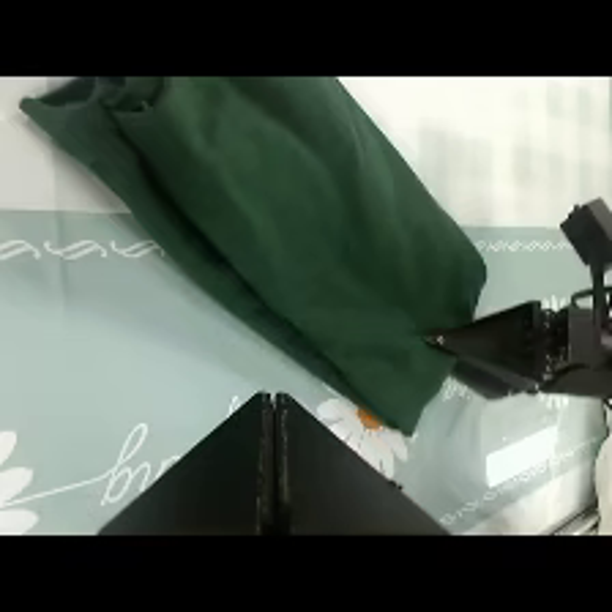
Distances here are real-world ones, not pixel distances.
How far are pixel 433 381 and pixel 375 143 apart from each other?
6.97 inches

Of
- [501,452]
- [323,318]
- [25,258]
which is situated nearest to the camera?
[25,258]

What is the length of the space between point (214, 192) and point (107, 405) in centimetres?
12.5

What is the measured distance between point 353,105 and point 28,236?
0.226 meters

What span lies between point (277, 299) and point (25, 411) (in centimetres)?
15.9

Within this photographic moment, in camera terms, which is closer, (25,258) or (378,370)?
(25,258)

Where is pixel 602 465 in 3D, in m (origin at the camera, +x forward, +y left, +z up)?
(0.736, -0.355, -0.167)

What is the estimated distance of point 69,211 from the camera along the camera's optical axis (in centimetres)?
31.9

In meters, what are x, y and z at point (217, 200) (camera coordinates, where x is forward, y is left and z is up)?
(0.355, 0.037, 0.063)

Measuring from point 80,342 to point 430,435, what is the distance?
30.4 centimetres

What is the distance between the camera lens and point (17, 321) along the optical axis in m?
0.301

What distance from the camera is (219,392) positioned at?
0.379 metres

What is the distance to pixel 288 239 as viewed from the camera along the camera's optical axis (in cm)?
39.2

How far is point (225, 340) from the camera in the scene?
1.255 ft

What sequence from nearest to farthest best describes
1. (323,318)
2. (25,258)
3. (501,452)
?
1. (25,258)
2. (323,318)
3. (501,452)

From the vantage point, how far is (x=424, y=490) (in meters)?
0.514

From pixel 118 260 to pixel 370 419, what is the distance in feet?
0.729

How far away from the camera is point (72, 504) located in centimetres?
31.7

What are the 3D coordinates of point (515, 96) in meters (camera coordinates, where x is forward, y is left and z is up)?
(0.631, -0.221, 0.212)

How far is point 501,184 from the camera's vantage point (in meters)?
0.607

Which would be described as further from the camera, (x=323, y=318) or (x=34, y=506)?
(x=323, y=318)

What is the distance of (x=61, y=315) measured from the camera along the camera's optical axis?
315mm

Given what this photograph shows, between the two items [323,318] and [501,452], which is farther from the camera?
[501,452]
